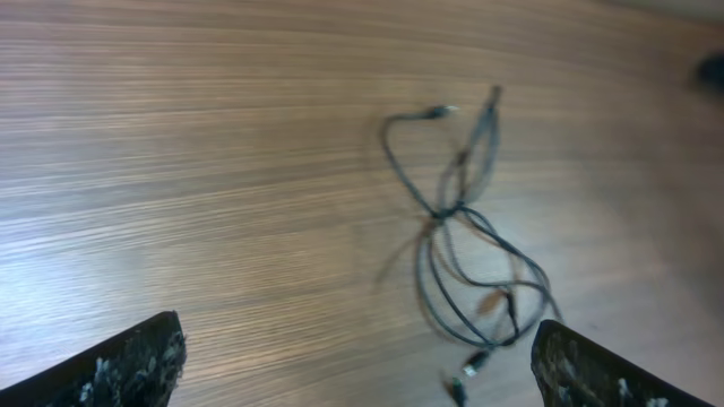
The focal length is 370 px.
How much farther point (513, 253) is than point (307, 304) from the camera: 8.6 cm.
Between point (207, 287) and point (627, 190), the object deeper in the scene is point (627, 190).
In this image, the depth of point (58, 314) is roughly 23.5 cm.
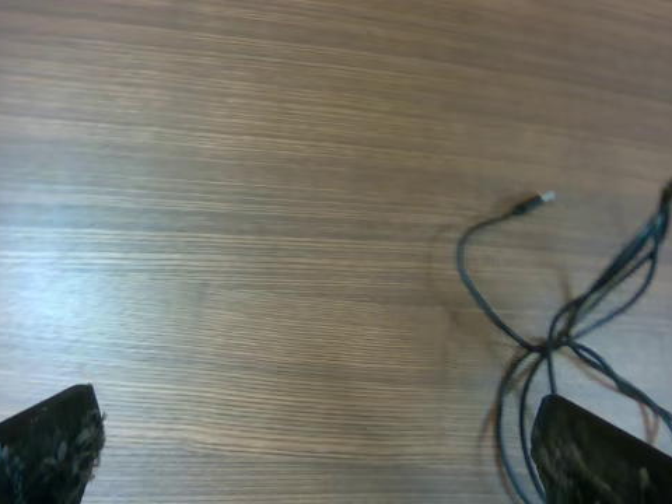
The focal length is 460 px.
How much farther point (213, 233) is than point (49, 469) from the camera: 21.3 cm.
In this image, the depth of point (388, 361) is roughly 29.9 cm.
